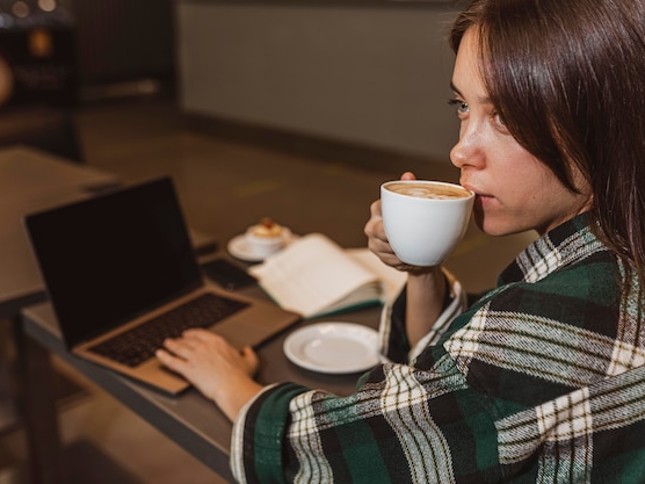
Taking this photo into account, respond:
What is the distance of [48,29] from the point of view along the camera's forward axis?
6209 mm

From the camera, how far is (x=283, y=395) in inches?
35.2

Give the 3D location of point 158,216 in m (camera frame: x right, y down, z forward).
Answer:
(-0.29, -0.04, 1.33)

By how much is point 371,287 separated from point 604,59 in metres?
0.69

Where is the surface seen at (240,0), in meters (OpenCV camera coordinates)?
(-0.55, -1.62, 5.13)

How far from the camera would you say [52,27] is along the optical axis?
6256mm

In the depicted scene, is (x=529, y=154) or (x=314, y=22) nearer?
(x=529, y=154)

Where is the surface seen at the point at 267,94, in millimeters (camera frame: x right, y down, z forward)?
(-372, -995, 5179)

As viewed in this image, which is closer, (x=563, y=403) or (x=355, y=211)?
(x=563, y=403)

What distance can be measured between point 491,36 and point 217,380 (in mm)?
556

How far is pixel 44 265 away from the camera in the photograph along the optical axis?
3.73 ft

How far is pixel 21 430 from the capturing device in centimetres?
214

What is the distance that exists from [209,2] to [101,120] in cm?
149

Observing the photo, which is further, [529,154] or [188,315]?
[188,315]

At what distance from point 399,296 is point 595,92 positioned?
48 cm

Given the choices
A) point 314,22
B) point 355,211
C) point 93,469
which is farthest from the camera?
point 314,22

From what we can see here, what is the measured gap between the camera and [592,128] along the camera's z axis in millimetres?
712

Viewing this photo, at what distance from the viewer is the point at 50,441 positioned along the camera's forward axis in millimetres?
1647

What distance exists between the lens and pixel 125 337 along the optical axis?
1182mm

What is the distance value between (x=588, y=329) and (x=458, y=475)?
0.59 ft

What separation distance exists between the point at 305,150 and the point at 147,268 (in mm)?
3858

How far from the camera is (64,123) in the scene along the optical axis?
266cm

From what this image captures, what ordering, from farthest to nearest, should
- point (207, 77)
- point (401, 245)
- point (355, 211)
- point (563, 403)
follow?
point (207, 77) → point (355, 211) → point (401, 245) → point (563, 403)
